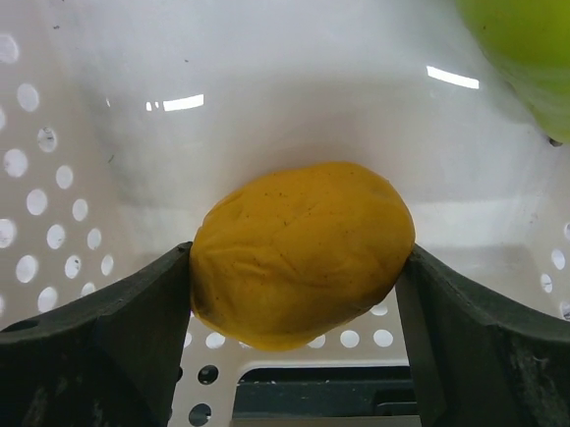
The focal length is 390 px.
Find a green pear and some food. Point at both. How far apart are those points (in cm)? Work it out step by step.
Green pear: at (548, 23), depth ≈ 7.1 cm
Food: at (305, 247), depth ≈ 11.3 cm
Gap in the image plane ≈ 6.6 cm
Depth gap = 11.3 - 7.1 = 4.2 cm
Total distance = √(gap in the image plane² + depth gap²) = √(6.6² + 4.2²) = 7.8 cm
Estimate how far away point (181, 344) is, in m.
0.117
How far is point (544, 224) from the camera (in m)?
0.169
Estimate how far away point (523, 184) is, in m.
0.164
